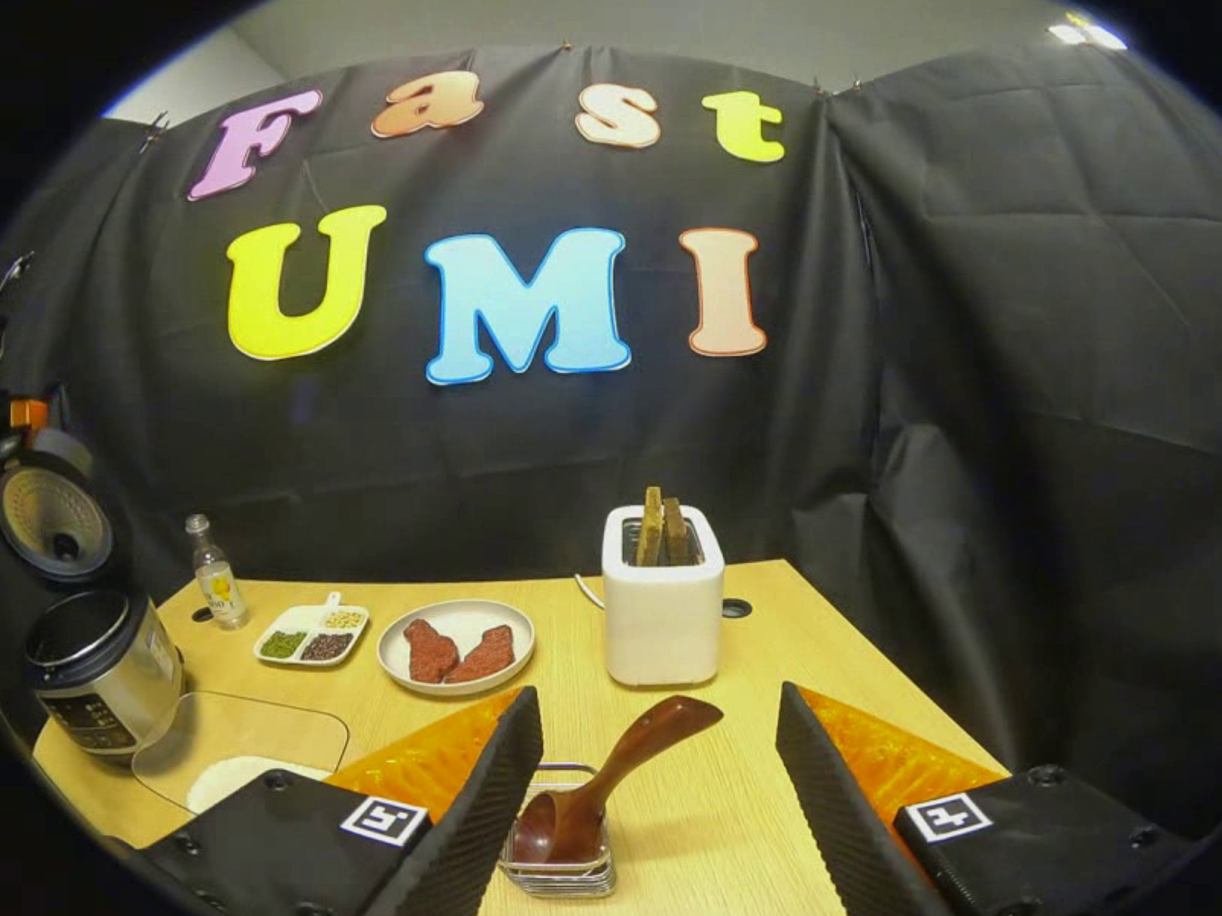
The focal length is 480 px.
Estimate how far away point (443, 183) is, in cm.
67.4
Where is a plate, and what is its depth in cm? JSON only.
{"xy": [455, 647], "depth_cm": 53.4}
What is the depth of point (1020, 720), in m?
0.57
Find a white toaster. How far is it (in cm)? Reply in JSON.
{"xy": [661, 613], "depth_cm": 45.5}
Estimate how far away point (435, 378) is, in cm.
77.7
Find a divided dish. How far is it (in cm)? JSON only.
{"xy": [309, 639], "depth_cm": 51.6}
